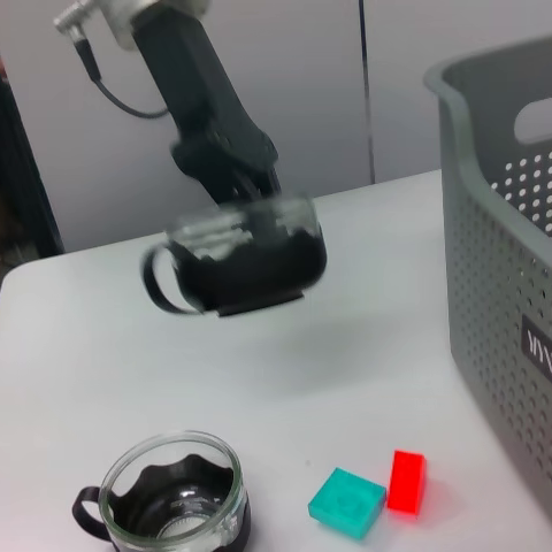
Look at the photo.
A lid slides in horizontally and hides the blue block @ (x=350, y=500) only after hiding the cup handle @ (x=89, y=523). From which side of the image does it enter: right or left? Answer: left
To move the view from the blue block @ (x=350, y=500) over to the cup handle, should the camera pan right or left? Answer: left
